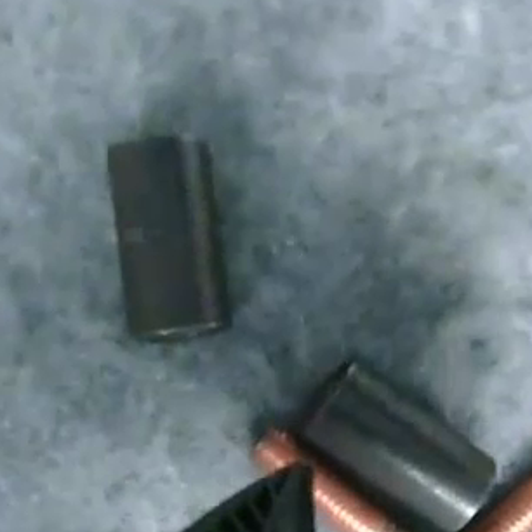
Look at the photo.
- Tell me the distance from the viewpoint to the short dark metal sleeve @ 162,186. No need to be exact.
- The short dark metal sleeve @ 162,186 sits 5 in from the camera.
